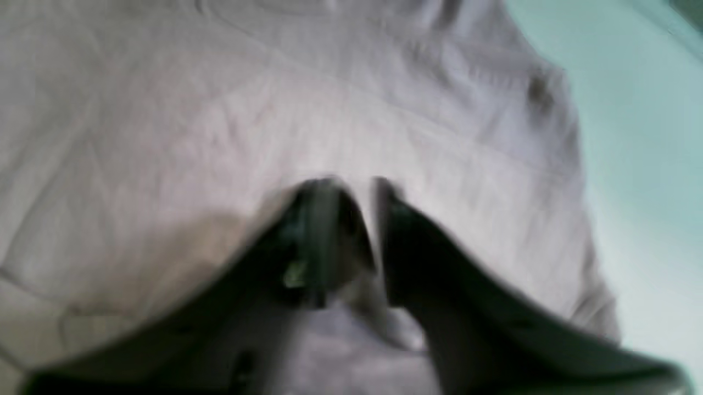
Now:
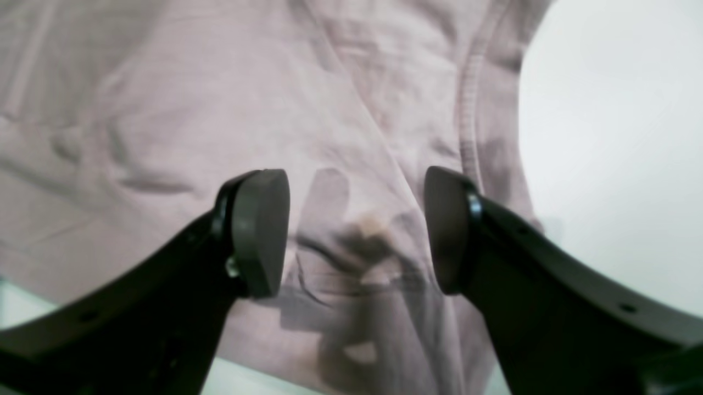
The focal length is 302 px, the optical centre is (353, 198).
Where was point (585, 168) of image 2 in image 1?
out of view
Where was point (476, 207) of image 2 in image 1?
on the gripper
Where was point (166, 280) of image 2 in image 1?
on the gripper
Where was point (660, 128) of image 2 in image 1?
out of view
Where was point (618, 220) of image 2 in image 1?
out of view
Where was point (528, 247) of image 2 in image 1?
on the gripper
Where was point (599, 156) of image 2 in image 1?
out of view
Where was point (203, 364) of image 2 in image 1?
on the gripper
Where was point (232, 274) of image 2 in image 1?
on the gripper
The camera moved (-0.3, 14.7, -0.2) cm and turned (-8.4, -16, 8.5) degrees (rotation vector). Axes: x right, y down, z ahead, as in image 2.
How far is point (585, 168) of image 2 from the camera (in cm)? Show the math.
Same point in image 1: out of view, so can't triangulate
Estimated depth: about 14.7 cm
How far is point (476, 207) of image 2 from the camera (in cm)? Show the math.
Same point in image 1: it moves with the camera, so can't triangulate
Estimated depth: about 8.2 cm
